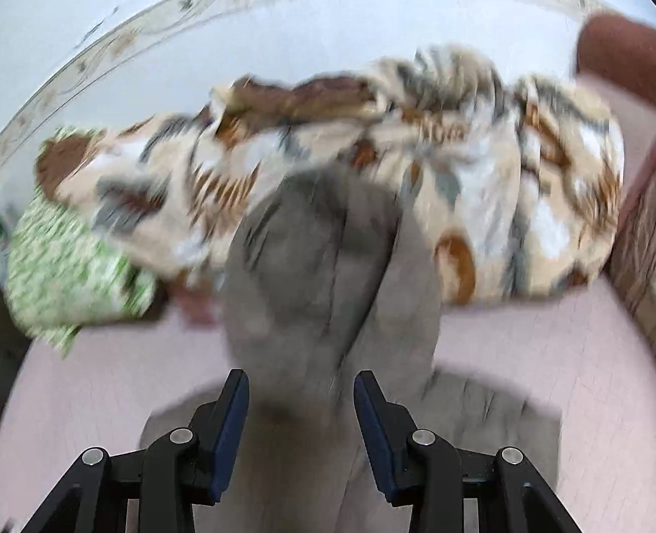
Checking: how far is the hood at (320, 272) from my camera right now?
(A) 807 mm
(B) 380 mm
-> B
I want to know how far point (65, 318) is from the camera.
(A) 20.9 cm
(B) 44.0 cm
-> B
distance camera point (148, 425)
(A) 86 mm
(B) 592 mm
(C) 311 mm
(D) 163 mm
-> C
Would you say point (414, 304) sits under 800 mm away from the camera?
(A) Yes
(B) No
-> A
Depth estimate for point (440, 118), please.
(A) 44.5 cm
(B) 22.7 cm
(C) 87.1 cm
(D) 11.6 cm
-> A
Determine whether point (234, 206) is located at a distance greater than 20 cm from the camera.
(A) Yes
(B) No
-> A
